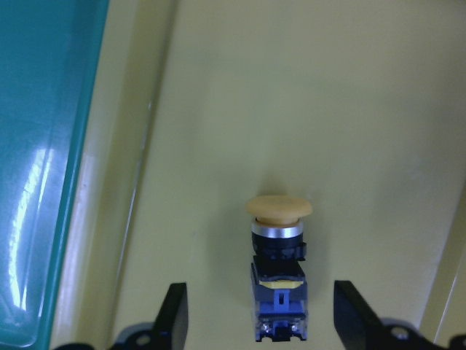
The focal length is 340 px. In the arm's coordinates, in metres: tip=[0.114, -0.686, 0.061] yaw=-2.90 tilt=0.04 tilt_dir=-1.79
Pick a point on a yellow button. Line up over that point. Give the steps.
Yellow button: at (276, 270)
Where the gripper would land: (256, 283)
Gap right in the image ≈ 0.011 m
Gap up in the image ≈ 0.007 m
Image right, in the arm's axes = (cos(yaw), sin(yaw)) = (cos(-2.90), sin(-2.90)) = (-0.971, -0.239)
Image up, in the arm's axes = (-sin(yaw), cos(yaw)) = (0.239, -0.971)
Move = gap right · image right + gap up · image up = 0.011 · (-0.971, -0.239) + 0.007 · (0.239, -0.971) = (-0.009, -0.009) m
Goal = tip + move = (0.114, -0.686) + (-0.009, -0.009) = (0.105, -0.695) m
Distance to move = √((-0.009)² + (-0.009)²) = 0.013 m
Lined up before the move (within 0.02 m)? 0.013 < 0.02, so yes
